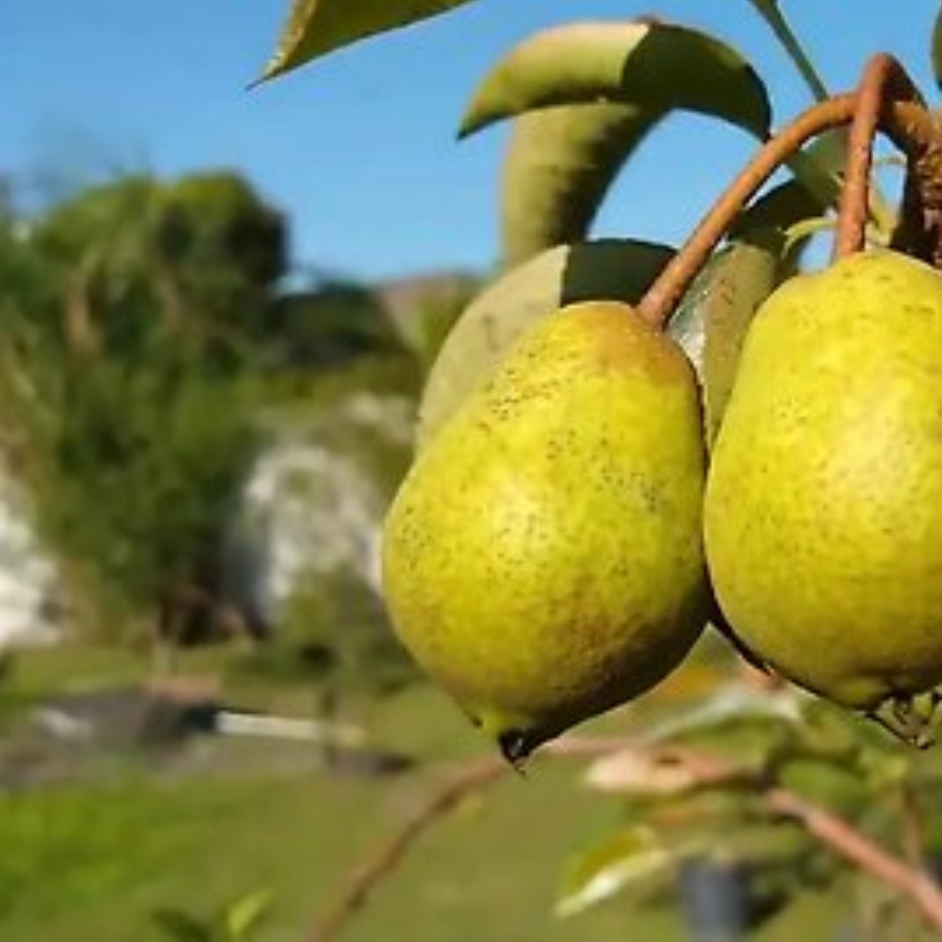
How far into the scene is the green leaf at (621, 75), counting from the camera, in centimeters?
It's about 74.5cm away.
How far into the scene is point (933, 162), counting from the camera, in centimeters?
It's about 59.2cm away.
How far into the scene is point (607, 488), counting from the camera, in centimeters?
It's about 56.8cm away.
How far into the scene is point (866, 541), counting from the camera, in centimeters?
It's about 53.4cm away.
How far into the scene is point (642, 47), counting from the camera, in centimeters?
It's about 73.4cm away.
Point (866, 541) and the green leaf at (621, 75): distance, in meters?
roughly 0.237m
